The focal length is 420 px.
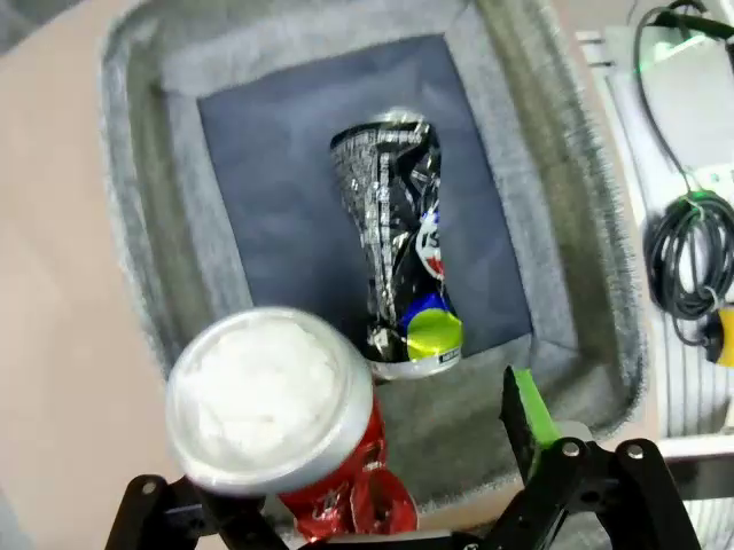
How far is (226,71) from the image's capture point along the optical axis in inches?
8.90

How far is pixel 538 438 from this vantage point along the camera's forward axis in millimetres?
98

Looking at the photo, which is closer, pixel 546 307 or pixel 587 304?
pixel 587 304

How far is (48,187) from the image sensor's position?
23.9cm

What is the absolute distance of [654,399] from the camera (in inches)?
10.32

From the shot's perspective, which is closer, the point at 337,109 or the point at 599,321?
the point at 599,321

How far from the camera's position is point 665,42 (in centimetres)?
34.4

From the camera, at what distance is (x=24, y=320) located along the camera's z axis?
244 millimetres

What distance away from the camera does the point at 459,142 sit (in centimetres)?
23.9

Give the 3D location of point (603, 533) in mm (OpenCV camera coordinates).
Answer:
(155, 165, 206)

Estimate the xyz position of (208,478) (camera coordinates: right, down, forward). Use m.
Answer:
(-0.032, 0.040, 0.073)

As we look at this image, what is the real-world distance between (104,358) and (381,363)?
197 mm

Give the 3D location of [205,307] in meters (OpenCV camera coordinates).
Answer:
(-0.092, 0.015, 0.225)

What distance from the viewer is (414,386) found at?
0.813ft

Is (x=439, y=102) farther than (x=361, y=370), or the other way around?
(x=439, y=102)

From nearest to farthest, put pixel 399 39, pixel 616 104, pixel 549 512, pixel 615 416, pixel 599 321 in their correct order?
1. pixel 549 512
2. pixel 615 416
3. pixel 599 321
4. pixel 399 39
5. pixel 616 104

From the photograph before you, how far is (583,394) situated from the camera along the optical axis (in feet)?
0.664

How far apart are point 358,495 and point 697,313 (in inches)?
19.07

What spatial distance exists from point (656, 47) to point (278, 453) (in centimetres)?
54.5

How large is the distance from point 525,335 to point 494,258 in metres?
0.053

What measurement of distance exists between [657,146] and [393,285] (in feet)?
1.283

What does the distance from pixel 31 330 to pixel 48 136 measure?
148mm

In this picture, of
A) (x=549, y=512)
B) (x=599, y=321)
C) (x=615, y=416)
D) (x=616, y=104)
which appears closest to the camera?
(x=549, y=512)
